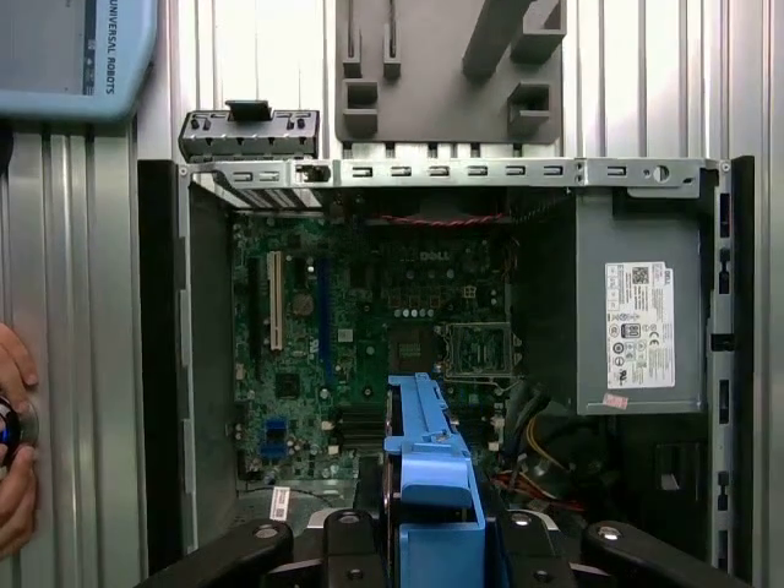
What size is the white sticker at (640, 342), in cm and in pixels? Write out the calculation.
Actual size ≈ 7.7 cm
Opposite edges: (639, 262), (641, 387)
Apparent size = √((641 − 639)² + (387 − 262)²) = 125 px
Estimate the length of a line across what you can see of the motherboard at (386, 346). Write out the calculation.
Actual size ≈ 24.7 cm
Opposite edges: (236, 348), (518, 346)
Apparent size = √((518 − 236)² + (348 − 346)²) = 282 px
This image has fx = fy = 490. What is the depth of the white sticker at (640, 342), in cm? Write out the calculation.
Distance from the camera = focal length × actual size ÷ apparent size = 490 × 7.7 ÷ 125 = 30.2 cm
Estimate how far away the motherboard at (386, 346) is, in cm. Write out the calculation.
Distance from the camera = focal length × actual size ÷ apparent size = 490 × 24.7 ÷ 282 = 42.9 cm
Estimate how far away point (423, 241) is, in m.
0.432
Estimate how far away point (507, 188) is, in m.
0.294
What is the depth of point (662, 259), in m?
0.295
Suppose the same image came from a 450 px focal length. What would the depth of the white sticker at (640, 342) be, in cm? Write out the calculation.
Distance from the camera = focal length × actual size ÷ apparent size = 450 × 7.7 ÷ 125 = 27.7 cm
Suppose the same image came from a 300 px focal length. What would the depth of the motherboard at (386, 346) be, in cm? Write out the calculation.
Distance from the camera = focal length × actual size ÷ apparent size = 300 × 24.7 ÷ 282 = 26.3 cm
